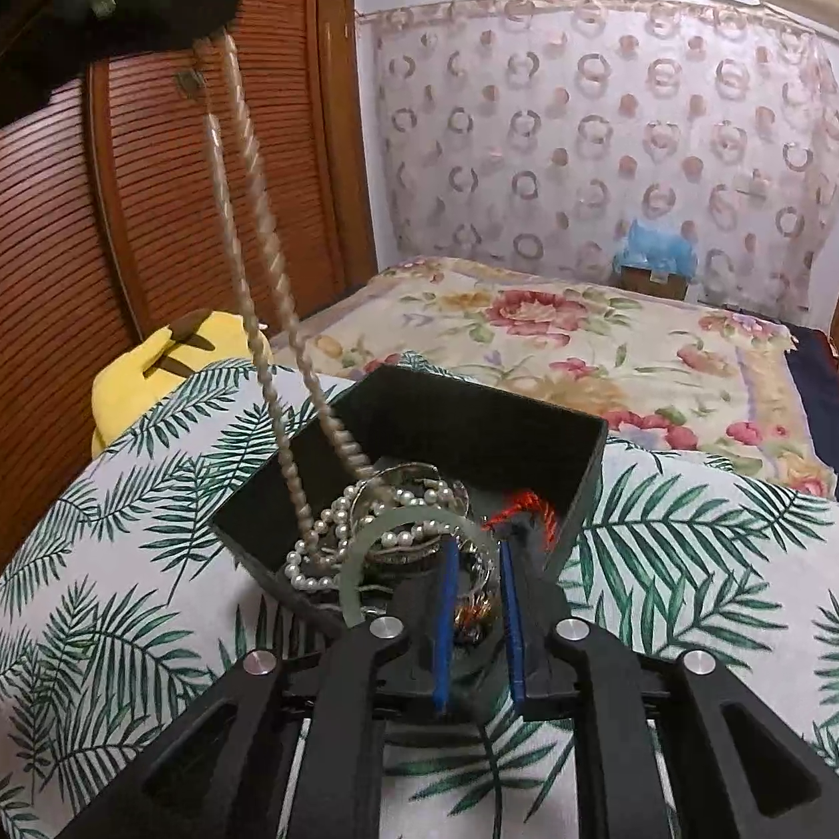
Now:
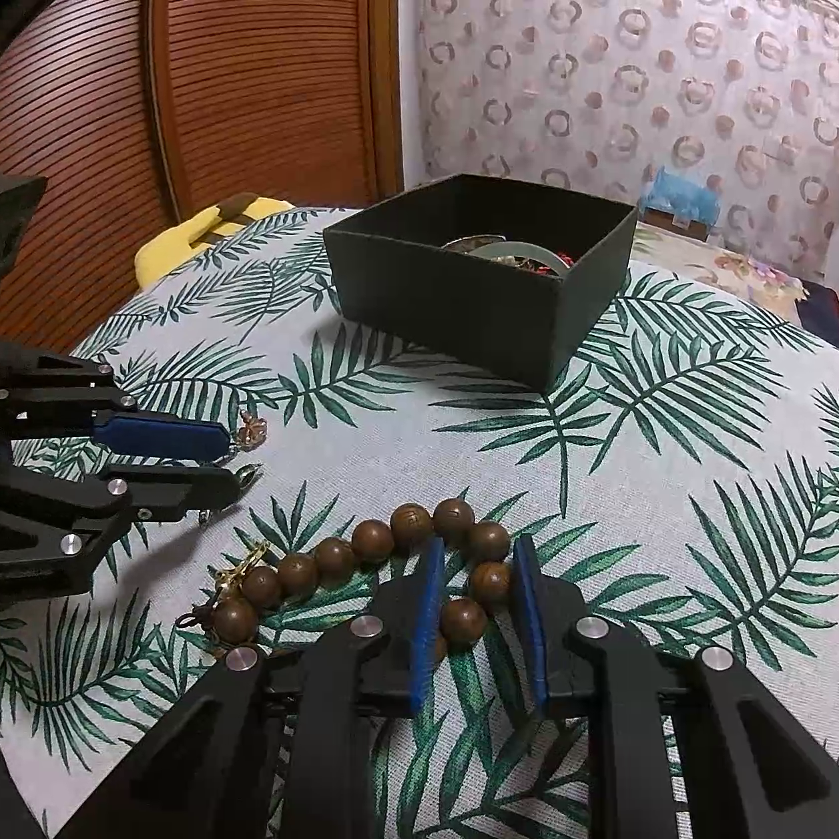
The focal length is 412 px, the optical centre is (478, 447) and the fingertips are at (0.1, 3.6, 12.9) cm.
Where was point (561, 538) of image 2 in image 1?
out of view
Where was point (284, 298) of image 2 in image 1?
[205, 536]
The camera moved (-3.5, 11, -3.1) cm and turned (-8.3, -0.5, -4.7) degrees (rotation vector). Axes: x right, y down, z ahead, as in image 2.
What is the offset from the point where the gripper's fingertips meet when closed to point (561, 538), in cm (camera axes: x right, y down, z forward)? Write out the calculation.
Same point in image 1: out of view, so can't triangulate
Depth by eye ≈ 13.4 cm
Right of the camera ≈ 2.8 cm
Down from the camera ≈ 3.1 cm
Offset = (right, down, depth) - fingertips = (2.8, 3.1, 13.4) - (0.1, 3.6, 12.9) = (2.7, -0.5, 0.5) cm
Between the fingers? maybe
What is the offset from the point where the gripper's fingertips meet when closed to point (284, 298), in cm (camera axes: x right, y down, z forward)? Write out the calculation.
Same point in image 1: (205, 536)
Lens distortion: too large to triangulate
Depth by eye ≈ 24.2 cm
Right of the camera ≈ -13.1 cm
Down from the camera ≈ -10.1 cm
Offset = (right, down, depth) - fingertips = (-13.1, -10.1, 24.2) - (0.1, 3.6, 12.9) = (-13.2, -13.7, 11.3) cm
Between the fingers? no
